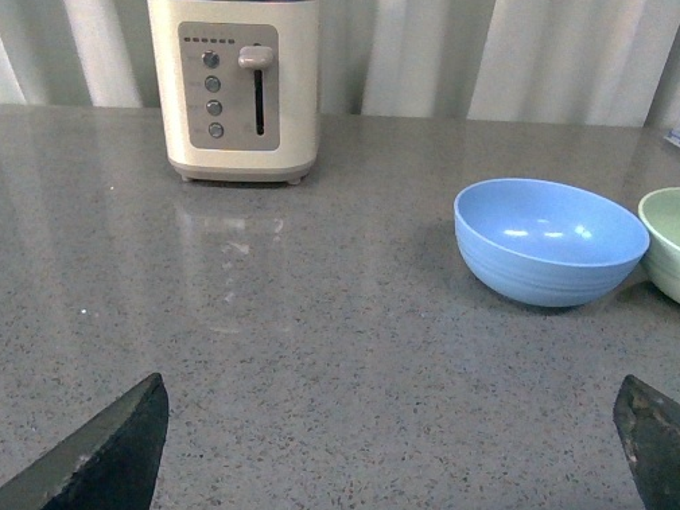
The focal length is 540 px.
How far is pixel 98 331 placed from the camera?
0.34 metres

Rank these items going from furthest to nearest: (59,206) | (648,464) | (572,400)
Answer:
1. (59,206)
2. (572,400)
3. (648,464)

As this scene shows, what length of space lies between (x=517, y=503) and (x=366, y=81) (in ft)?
2.08

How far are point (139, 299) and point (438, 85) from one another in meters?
0.56

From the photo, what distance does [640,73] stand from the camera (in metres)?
0.76

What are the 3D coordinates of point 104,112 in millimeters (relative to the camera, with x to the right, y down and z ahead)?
(-335, -202, 768)

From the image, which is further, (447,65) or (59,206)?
(447,65)

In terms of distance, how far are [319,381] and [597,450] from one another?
15.3cm

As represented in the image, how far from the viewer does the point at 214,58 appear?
0.47 m

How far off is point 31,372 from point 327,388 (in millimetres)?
173

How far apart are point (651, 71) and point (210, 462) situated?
2.594 ft

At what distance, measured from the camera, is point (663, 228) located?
43.0 centimetres

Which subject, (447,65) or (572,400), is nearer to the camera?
(572,400)

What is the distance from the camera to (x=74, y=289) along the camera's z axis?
1.254 ft

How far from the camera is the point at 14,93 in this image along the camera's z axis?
76.4 centimetres

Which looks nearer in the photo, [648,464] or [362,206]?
[648,464]

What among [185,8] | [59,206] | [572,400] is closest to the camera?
[572,400]

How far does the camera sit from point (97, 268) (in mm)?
409

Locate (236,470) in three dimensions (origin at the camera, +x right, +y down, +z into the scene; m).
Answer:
(-0.050, 0.105, 0.255)

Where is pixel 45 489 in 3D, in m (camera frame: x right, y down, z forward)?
(-0.038, 0.030, 0.067)

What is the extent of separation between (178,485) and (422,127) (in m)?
0.61

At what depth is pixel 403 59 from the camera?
0.75 metres

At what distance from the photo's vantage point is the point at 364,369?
32.1cm
